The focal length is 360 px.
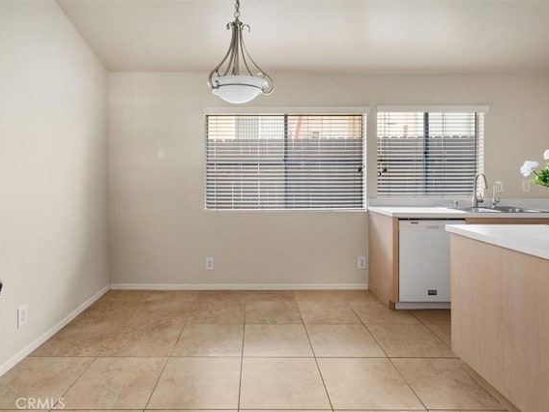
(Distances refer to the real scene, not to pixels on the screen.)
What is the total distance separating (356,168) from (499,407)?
2553 millimetres

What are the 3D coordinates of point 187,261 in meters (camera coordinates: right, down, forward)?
(-0.93, 0.60, 3.87)

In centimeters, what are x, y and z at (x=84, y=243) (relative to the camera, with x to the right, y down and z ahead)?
(-174, 34, 331)

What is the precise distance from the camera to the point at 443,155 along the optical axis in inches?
152

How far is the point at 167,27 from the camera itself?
314cm

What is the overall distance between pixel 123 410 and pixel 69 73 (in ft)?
8.50

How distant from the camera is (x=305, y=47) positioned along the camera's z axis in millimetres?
3377

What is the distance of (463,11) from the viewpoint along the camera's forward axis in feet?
9.67

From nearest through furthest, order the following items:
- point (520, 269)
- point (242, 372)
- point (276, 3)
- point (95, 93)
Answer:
point (520, 269), point (242, 372), point (276, 3), point (95, 93)

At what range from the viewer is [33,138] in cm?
249

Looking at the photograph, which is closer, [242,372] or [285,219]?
[242,372]

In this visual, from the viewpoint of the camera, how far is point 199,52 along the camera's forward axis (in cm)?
346

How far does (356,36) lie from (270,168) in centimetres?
152

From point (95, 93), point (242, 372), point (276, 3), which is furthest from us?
point (95, 93)

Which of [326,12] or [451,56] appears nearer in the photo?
[326,12]

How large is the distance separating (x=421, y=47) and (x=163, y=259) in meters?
3.34

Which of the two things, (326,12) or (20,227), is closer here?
(20,227)

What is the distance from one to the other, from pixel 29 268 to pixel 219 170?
6.44 feet

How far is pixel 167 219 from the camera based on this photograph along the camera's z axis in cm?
384

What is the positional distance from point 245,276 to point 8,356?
2145 millimetres

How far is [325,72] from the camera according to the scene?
12.4 feet

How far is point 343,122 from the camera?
391cm

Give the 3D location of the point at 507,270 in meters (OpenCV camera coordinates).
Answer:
(1.09, 0.30, 1.67)
